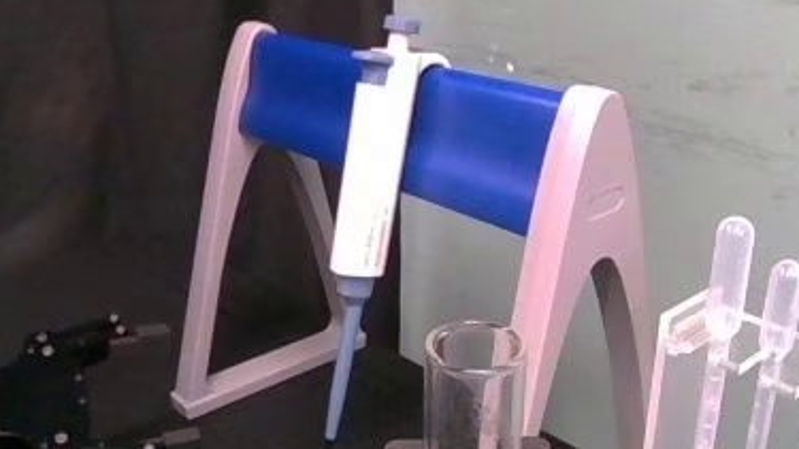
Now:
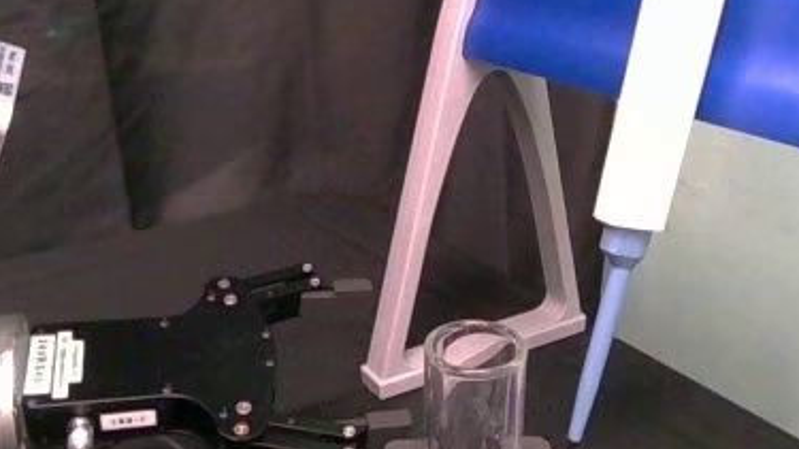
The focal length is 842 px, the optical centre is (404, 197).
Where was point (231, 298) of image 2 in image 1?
[48, 350]
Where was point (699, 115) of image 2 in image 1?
[403, 189]
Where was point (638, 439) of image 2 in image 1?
[400, 432]
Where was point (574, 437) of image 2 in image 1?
[331, 437]
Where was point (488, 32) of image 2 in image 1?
[257, 115]
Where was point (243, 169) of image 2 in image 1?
[61, 217]
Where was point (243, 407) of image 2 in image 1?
[61, 437]
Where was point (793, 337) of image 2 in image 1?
hidden
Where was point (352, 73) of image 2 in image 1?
[160, 125]
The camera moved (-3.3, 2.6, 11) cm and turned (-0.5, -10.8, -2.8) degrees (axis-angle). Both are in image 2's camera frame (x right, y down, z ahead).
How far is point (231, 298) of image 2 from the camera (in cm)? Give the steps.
In image 1: (48, 350)
Lens distortion: small
Without the rotation = (48, 350) rotated by (0.5, 10.8, 2.8) degrees = (217, 321)
Disparity in y = 321 − 298 = 23 px
Pixels from centre = 321 − 197 = 124 px
Depth = (focal length × move down − pixels from centre × move ahead) ÷ disparity = (842 × 2.6 − 124 × 11) ÷ 23 = (2189.2 − 1364) ÷ 23 = 825.2 ÷ 23 = 35.9 cm
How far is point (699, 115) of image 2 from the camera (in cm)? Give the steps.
In image 1: (403, 189)
Lens distortion: small
Without the rotation = (403, 189) rotated by (0.5, 10.8, 2.8) degrees = (564, 185)
Disparity in x = 564 − 699 = -135 px
Pixels from centre = 564 − 404 = 160 px
Depth = (focal length × move right − pixels from centre × move ahead) ÷ disparity = (842 × (-3.3) − 160 × 11) ÷ (-135) = (-2778.6 − 1760) ÷ (-135) = -4538.6 ÷ (-135) = 33.6 cm
